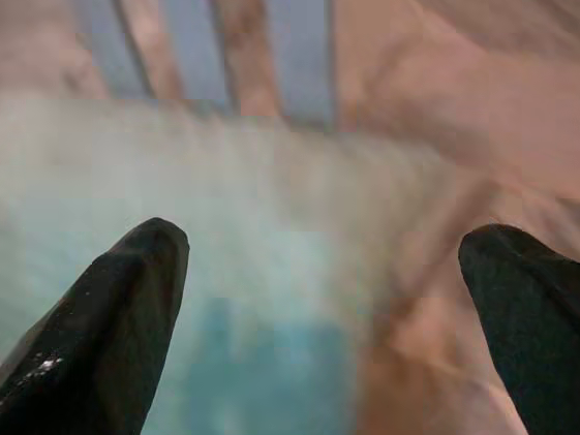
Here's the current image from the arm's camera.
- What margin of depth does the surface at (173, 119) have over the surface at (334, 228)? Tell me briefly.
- Around 8.4 centimetres, I think.
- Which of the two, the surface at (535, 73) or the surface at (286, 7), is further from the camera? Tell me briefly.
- Looks like the surface at (535, 73).
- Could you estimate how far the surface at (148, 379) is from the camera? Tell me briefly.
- Looks like 7.8 centimetres.
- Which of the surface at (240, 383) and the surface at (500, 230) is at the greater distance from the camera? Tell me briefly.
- the surface at (240, 383)
